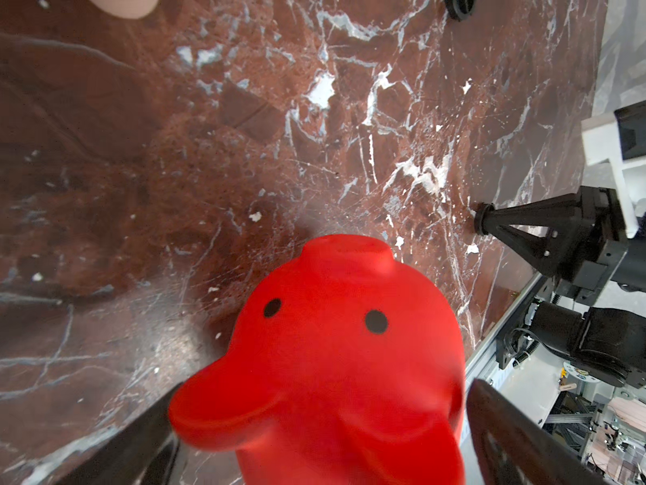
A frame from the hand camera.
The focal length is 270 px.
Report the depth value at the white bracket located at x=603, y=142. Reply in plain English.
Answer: The white bracket located at x=603, y=142 appears at a camera distance of 20.0 centimeters.
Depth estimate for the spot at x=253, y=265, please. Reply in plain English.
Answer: Along the camera's viewing axis, the spot at x=253, y=265 is 15.5 centimeters out.
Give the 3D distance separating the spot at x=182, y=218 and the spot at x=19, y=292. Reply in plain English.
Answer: The real-world distance between the spot at x=182, y=218 and the spot at x=19, y=292 is approximately 6.0 centimeters.
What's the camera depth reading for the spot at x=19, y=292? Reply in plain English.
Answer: The camera sees the spot at x=19, y=292 at a depth of 10.4 centimeters.
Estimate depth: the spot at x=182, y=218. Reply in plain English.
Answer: The camera's distance to the spot at x=182, y=218 comes out to 13.0 centimeters.
